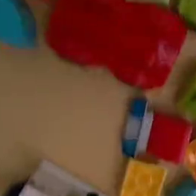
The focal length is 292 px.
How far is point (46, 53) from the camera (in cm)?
23.4
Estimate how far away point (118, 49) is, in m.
0.21
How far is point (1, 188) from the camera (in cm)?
26.4
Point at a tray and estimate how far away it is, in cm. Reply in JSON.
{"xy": [66, 106], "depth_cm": 24.7}
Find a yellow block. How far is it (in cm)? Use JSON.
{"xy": [141, 186], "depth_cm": 24.4}
